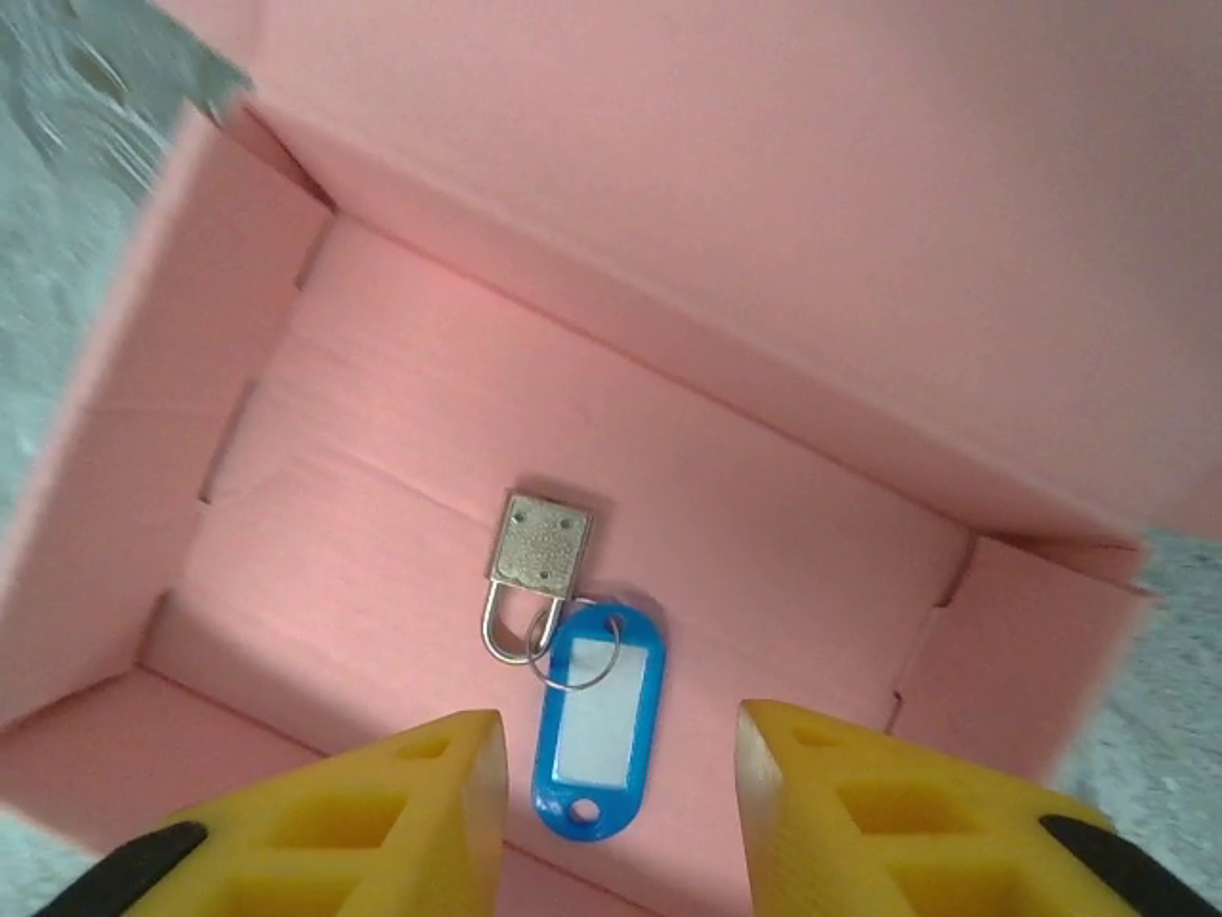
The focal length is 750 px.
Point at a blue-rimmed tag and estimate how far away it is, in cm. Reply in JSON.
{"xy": [596, 730], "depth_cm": 14.5}
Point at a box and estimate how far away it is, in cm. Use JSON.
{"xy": [736, 281], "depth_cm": 10.1}
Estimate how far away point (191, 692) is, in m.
0.149
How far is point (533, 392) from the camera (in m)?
0.145
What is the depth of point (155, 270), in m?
0.106
